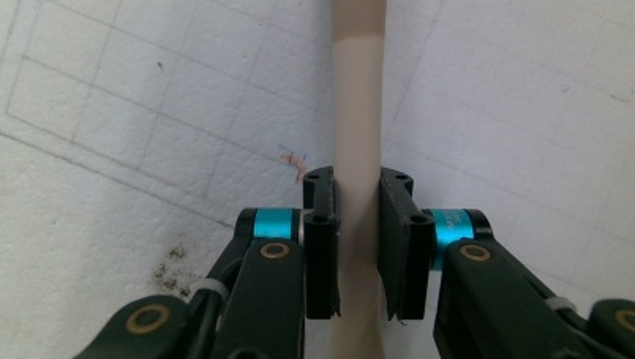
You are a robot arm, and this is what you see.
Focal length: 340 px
The surface at (56, 282) sits 11.7cm from the camera.
The surface at (267, 27) sits 10.7cm from the camera.
The surface at (629, 209) sits 10.6cm from the camera.
The surface at (432, 190) sits 10.9cm from the camera.
The surface at (258, 223) sits 7.8cm from the camera.
